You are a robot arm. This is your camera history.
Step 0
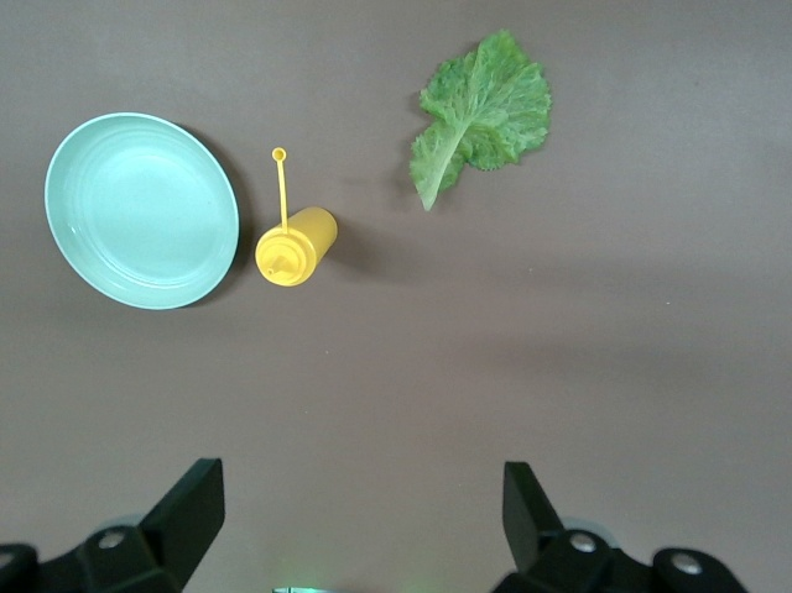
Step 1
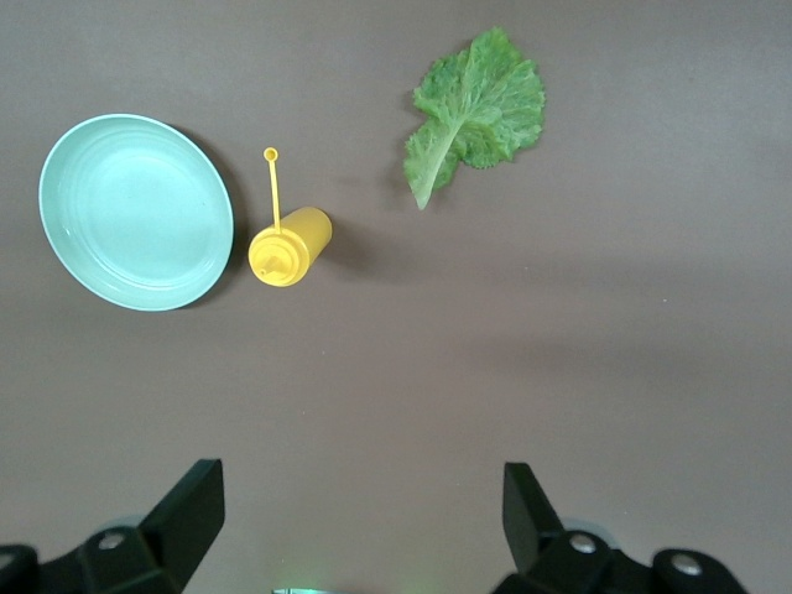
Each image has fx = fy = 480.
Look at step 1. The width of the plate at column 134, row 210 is 201 mm.
